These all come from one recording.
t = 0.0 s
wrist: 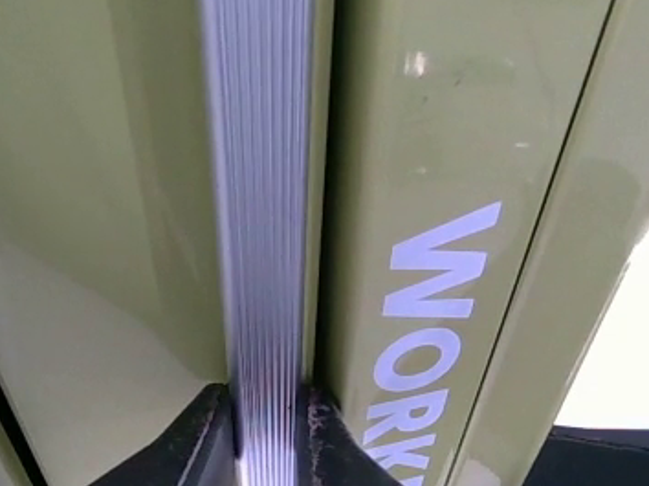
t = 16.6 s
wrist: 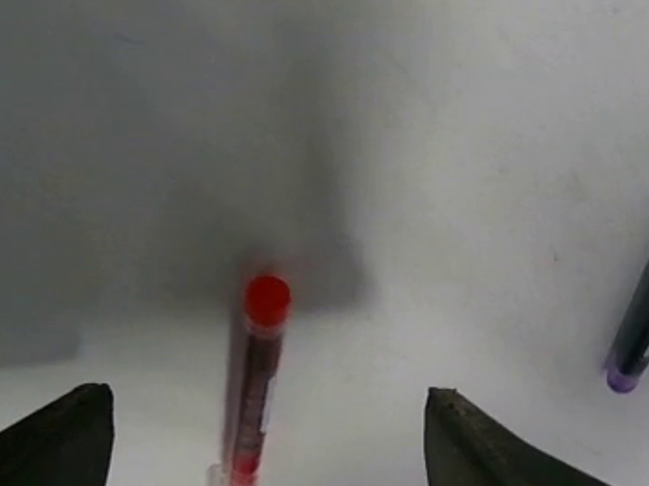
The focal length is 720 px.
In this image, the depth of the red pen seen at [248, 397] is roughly 181 mm.
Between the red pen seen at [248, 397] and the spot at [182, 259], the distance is 56 mm.
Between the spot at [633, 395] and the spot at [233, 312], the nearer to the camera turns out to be the spot at [233, 312].
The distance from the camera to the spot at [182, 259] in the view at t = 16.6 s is 139 mm.
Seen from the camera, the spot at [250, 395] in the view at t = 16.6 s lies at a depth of 180 mm.
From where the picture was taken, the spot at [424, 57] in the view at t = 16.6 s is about 117 mm away.
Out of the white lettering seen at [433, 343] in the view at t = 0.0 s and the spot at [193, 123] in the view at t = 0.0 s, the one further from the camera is the white lettering seen at [433, 343] in the view at t = 0.0 s.
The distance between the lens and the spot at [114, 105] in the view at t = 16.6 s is 108 mm.
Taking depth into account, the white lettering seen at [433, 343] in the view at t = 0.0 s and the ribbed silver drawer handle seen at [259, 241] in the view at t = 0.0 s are 37 mm apart.
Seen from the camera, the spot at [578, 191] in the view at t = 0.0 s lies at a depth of 110 mm.
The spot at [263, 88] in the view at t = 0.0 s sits 94 mm from the camera.
